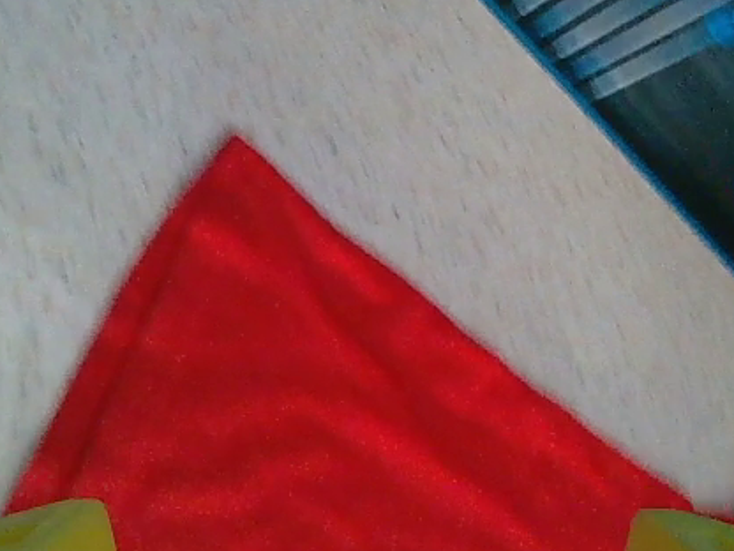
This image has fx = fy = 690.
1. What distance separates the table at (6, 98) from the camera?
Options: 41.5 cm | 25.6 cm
25.6 cm
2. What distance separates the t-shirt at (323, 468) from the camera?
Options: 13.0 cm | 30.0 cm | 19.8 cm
30.0 cm
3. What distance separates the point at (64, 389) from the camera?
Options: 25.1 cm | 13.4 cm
25.1 cm
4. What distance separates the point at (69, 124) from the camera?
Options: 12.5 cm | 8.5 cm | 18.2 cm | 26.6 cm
26.6 cm
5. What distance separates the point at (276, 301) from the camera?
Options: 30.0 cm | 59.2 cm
30.0 cm
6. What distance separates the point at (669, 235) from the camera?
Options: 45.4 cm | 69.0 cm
45.4 cm
